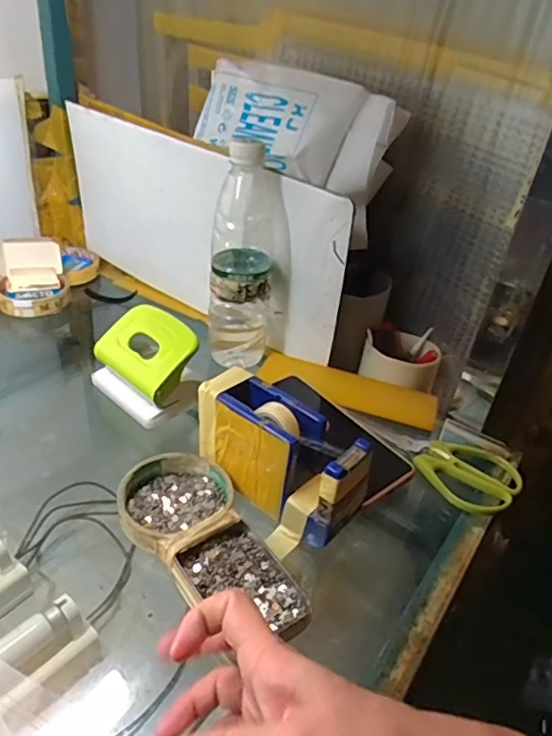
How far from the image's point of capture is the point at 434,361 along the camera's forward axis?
59.0 centimetres

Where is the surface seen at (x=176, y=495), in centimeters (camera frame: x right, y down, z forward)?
(-7.8, 10.0, 42.9)

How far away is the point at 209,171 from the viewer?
0.556m

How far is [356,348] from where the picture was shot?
62.0 centimetres

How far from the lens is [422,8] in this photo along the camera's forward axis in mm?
534

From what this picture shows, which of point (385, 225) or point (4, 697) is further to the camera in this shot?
point (385, 225)

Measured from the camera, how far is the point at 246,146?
49.1cm

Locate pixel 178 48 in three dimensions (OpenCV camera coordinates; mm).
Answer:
(-140, -455, 778)

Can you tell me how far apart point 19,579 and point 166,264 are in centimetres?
40.2

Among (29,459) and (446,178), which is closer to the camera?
(446,178)

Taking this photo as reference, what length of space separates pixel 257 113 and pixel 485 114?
0.740ft

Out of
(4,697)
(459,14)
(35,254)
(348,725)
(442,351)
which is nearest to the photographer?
(348,725)

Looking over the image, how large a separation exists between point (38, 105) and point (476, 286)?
1.937 ft

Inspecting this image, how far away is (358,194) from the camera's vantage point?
55.7cm

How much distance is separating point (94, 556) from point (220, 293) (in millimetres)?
310

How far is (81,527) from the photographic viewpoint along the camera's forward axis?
60.7cm

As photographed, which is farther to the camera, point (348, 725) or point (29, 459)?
point (29, 459)

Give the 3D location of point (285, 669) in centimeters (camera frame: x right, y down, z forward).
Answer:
(0.4, 13.3, 24.1)

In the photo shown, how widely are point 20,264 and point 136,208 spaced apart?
0.525 feet

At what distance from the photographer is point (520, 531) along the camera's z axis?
1484 millimetres

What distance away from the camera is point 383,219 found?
0.629 metres

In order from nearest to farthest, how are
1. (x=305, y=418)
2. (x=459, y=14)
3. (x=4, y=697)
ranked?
(x=4, y=697) → (x=305, y=418) → (x=459, y=14)

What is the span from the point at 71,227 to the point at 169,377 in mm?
411
